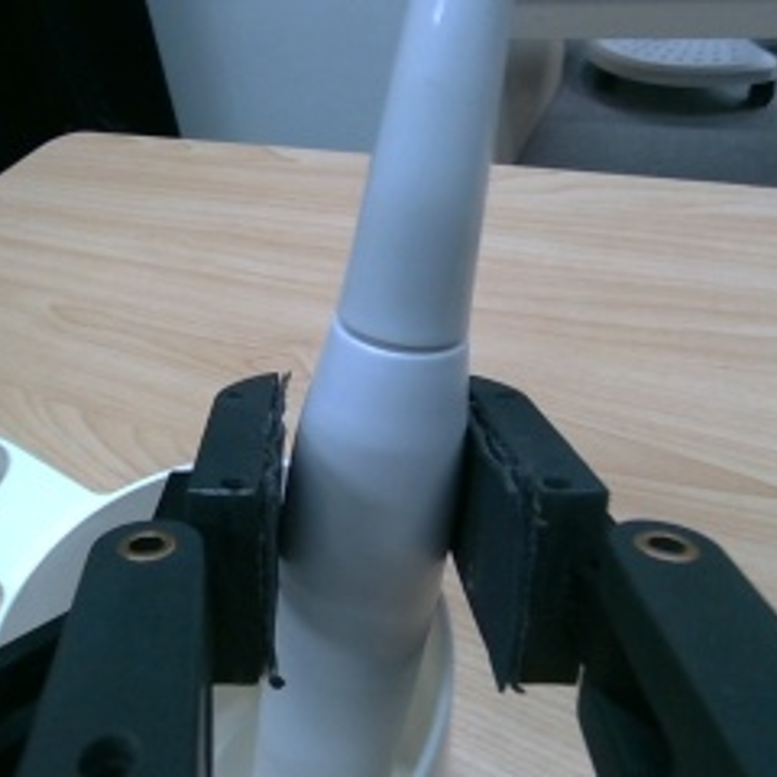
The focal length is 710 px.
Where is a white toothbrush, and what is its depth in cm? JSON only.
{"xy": [399, 360], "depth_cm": 8.2}
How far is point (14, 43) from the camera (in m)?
1.07
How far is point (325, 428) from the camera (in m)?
0.09
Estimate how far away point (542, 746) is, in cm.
17.9
